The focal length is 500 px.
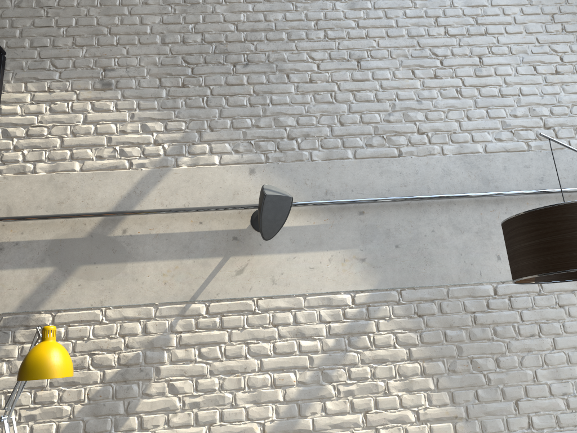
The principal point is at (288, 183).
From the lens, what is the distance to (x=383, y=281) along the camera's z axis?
9.22 feet

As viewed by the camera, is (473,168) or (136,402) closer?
(136,402)

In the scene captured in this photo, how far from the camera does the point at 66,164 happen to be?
293 cm

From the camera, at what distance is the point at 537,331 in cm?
277

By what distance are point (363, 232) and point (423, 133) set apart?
0.76 meters

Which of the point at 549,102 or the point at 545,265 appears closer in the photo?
the point at 545,265

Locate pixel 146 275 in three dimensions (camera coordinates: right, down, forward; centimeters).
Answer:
(-78, 50, 275)

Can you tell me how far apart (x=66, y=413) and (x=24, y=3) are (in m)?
2.52

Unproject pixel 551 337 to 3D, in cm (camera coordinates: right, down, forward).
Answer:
(146, 85, 277)

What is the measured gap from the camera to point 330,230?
2.89 metres

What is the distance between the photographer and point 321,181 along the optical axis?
2975 millimetres

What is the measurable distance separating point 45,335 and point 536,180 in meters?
2.77

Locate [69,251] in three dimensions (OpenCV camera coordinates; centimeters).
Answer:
(-122, 38, 277)

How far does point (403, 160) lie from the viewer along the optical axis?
3.04m

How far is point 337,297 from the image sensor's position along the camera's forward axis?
109 inches

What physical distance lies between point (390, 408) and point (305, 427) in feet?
1.49

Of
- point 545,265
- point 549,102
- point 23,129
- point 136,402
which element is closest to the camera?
point 545,265

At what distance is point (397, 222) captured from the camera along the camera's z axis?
2.92 meters

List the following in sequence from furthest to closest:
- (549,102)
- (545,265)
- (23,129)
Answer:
(549,102) > (23,129) > (545,265)

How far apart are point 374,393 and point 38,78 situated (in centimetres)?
271

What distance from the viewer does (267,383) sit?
262 centimetres

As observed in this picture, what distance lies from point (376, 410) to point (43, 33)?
3010 mm

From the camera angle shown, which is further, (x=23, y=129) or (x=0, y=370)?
(x=23, y=129)
